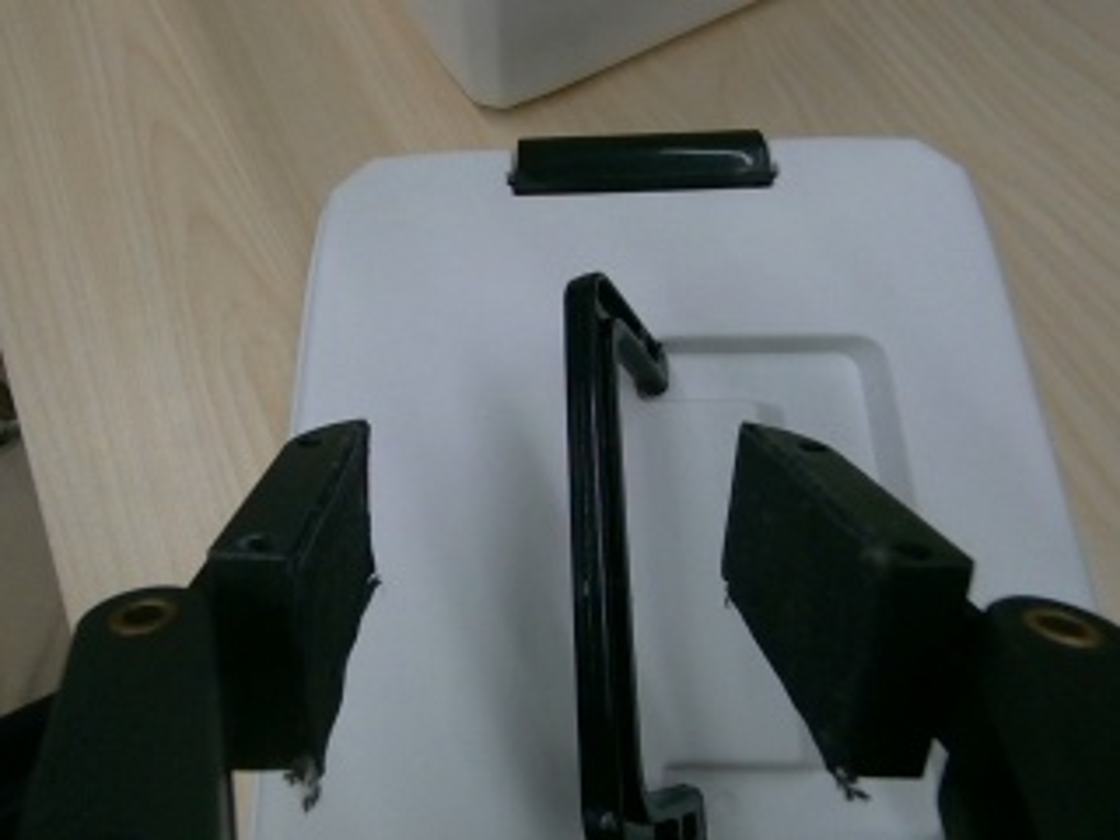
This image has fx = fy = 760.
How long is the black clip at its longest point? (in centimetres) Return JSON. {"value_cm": 7.1}
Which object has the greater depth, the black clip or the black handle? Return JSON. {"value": "black clip"}
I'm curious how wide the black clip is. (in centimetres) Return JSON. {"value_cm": 1.6}
